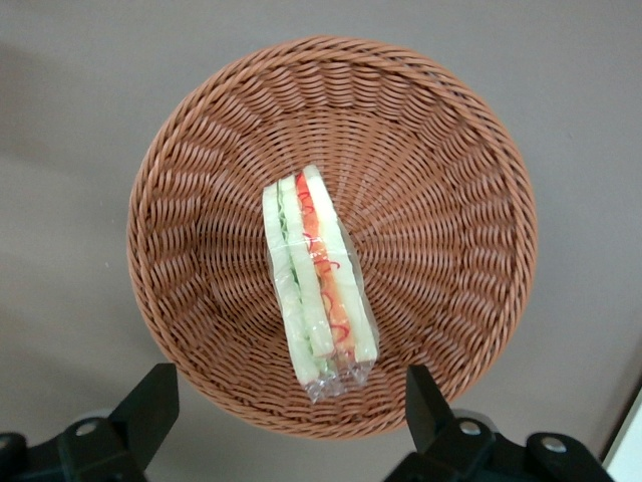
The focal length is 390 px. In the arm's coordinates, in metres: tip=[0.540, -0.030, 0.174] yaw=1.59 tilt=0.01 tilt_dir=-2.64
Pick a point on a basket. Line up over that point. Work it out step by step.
Basket: pixel (424, 173)
Where the gripper would land: (302, 322)
Offset right in the image ≈ 0.093 m
Offset up in the image ≈ 0.085 m
Image right, in the arm's axes = (cos(yaw), sin(yaw)) = (cos(1.59), sin(1.59)) = (-0.019, 1.000)
Image up, in the arm's axes = (-sin(yaw), cos(yaw)) = (-1.000, -0.019)
Move = offset right × image right + offset up × image up = 0.093 × (-0.019, 1.000) + 0.085 × (-1.000, -0.019) = (-0.087, 0.091) m
Target = tip + move = (0.540, -0.030) + (-0.087, 0.091) = (0.453, 0.061) m
Distance to move = √((-0.087)² + 0.091²) = 0.126 m
Lined up to begin with (within 0.02 m)? 0.126 ≥ 0.02, so no
